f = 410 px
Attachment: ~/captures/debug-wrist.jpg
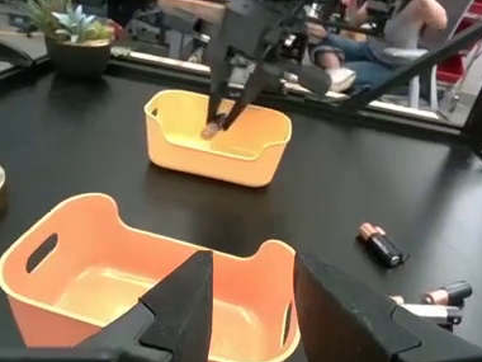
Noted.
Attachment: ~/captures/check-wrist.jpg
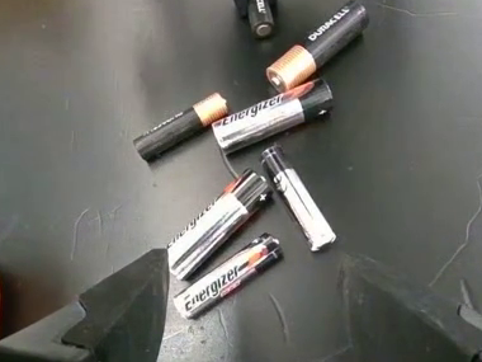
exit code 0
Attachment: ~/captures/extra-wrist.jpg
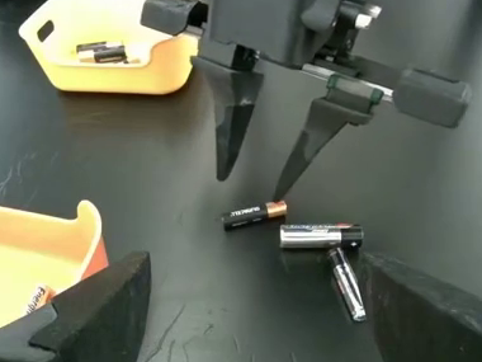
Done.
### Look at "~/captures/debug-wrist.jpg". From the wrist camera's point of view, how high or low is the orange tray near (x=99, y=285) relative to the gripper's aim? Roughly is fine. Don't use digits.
Four inches down

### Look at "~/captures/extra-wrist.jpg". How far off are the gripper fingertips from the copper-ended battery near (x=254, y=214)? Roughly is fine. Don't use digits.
Seven inches

